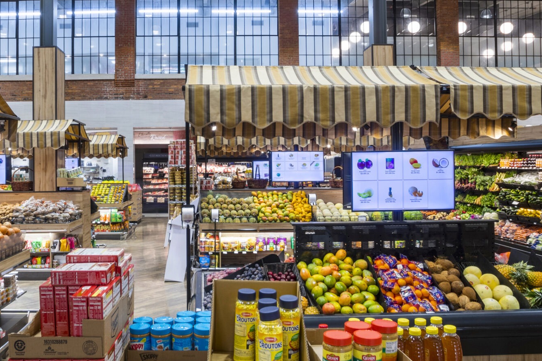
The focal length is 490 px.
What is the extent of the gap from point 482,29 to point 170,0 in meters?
9.66

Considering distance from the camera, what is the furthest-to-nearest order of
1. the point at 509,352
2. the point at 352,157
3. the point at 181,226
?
1. the point at 181,226
2. the point at 352,157
3. the point at 509,352

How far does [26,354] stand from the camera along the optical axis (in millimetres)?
2111

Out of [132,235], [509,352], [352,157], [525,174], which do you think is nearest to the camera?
[509,352]

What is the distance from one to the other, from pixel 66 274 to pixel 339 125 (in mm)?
6004

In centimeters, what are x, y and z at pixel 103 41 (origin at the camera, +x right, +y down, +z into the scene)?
(-525, -434, 1468)

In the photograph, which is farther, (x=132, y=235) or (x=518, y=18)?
(x=518, y=18)

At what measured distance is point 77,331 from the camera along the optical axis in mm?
2107

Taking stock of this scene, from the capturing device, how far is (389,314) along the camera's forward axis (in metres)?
3.56

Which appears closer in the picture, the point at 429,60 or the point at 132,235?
the point at 132,235

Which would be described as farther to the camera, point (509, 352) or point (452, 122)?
point (452, 122)

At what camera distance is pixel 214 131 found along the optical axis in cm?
779

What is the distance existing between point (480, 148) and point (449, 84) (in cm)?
770

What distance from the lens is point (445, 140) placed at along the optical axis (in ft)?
38.7

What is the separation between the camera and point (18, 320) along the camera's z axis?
16.5ft

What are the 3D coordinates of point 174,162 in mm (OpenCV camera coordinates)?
(-1988, -367, 9809)

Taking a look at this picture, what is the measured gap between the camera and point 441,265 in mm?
4367

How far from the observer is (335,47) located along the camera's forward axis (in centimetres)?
1533

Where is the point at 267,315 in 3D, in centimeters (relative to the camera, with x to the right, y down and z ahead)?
(-2, 50, 185)

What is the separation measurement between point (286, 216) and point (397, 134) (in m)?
2.18

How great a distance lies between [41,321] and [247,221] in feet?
17.1

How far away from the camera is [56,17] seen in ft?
28.5

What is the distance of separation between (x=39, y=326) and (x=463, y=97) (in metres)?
3.34
